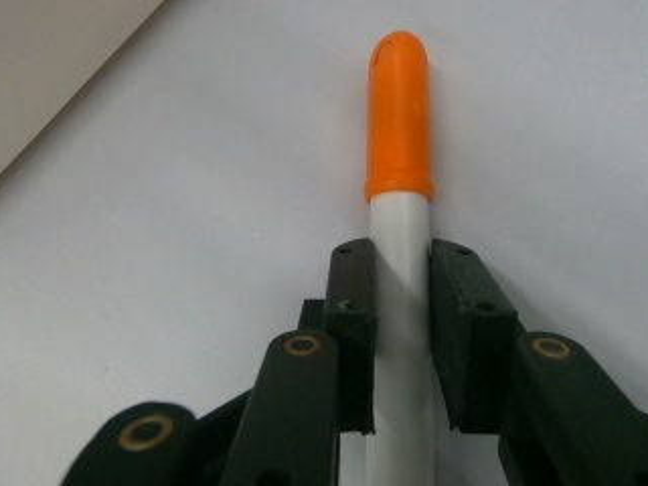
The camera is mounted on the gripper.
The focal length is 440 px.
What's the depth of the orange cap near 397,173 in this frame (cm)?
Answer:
around 9.2 centimetres
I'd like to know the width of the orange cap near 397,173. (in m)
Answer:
around 0.013 metres
